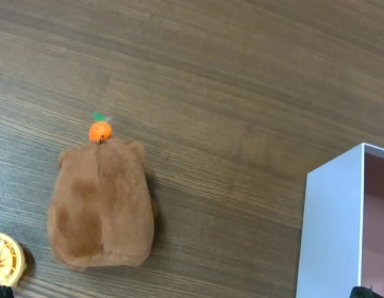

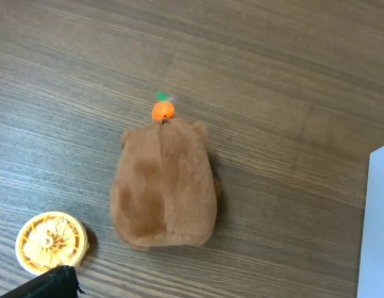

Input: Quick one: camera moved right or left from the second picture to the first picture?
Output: Right.
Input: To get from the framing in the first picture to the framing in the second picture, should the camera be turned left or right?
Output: Left.
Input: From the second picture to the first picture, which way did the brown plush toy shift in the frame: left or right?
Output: Left.
